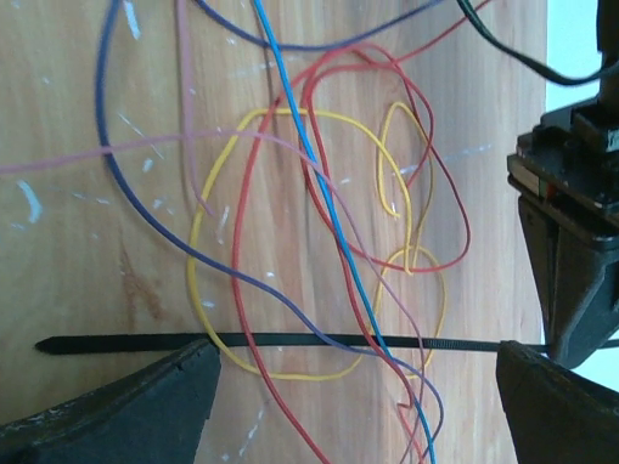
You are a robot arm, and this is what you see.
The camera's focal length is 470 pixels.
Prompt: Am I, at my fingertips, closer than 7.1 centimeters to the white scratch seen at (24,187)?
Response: No.

